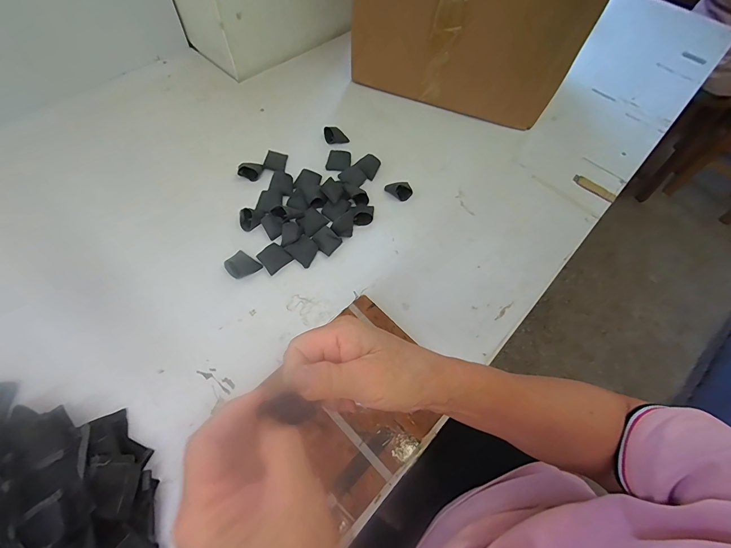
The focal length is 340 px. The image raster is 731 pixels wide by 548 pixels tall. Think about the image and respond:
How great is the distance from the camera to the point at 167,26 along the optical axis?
704mm

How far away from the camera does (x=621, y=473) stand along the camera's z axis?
27.1cm

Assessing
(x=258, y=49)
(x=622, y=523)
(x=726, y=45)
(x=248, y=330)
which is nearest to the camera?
(x=622, y=523)

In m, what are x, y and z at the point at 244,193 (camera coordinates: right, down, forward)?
(-0.200, -0.133, 0.563)

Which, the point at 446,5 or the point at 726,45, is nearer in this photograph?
the point at 446,5

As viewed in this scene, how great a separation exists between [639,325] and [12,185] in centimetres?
177.3

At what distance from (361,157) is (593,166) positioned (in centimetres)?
44.1

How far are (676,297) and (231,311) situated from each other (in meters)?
1.78

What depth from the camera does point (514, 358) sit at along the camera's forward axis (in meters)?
1.23

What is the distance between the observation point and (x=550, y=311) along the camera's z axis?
1335 millimetres

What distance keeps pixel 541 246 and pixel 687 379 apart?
1.12 meters

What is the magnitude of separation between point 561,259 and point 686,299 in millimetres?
1365

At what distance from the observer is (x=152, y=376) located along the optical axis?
1.371 ft

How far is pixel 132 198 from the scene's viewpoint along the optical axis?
57.4 cm

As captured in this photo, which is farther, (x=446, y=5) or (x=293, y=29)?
(x=293, y=29)

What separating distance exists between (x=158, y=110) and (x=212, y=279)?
397 millimetres

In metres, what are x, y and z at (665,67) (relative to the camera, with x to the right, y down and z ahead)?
(0.697, -0.478, 0.792)

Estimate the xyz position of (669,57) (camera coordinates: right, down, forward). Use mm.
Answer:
(717, -510, 804)

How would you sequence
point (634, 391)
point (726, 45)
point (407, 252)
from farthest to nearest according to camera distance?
point (634, 391) > point (726, 45) > point (407, 252)

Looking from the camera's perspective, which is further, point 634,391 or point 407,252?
point 634,391

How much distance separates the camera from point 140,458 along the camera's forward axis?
0.36 meters

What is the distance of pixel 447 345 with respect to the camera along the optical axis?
1.509ft

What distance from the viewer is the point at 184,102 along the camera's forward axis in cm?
65.6
